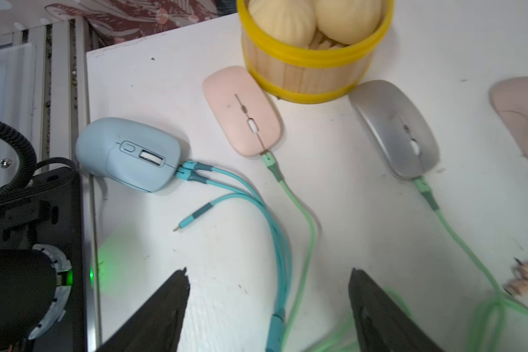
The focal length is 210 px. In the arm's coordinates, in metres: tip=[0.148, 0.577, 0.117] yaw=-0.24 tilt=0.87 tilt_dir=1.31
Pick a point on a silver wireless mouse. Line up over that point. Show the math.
Silver wireless mouse: at (390, 116)
Where the gripper would land: (268, 269)
Gap right in the image ≈ 0.125 m
Gap up in the image ≈ 0.137 m
Image right, in the arm's axes = (cos(yaw), sin(yaw)) = (cos(-0.24), sin(-0.24)) = (0.971, -0.238)
Image up, in the arm's axes = (-sin(yaw), cos(yaw)) = (0.238, 0.971)
Move = gap right × image right + gap up × image up = 0.125 × (0.971, -0.238) + 0.137 × (0.238, 0.971) = (0.154, 0.103) m
New position = tip + move = (0.148, 0.577) + (0.154, 0.103) = (0.302, 0.680) m
Length of the move = √(0.154² + 0.103²) = 0.185 m
Lined up before the move (within 0.02 m)? 0.185 ≥ 0.02, so no
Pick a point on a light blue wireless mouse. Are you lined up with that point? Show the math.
Light blue wireless mouse: at (128, 151)
Where the gripper would land: (268, 269)
Gap right in the image ≈ -0.135 m
Gap up in the image ≈ 0.095 m
Image right, in the arm's axes = (cos(yaw), sin(yaw)) = (cos(-0.24), sin(-0.24)) = (0.971, -0.238)
Image up, in the arm's axes = (-sin(yaw), cos(yaw)) = (0.238, 0.971)
Move = gap right × image right + gap up × image up = -0.135 × (0.971, -0.238) + 0.095 × (0.238, 0.971) = (-0.108, 0.124) m
New position = tip + move = (0.148, 0.577) + (-0.108, 0.124) = (0.040, 0.701) m
Length of the move = √((-0.108)² + 0.124²) = 0.164 m
Lined up (within 0.02 m)? 0.164 ≥ 0.02, so no
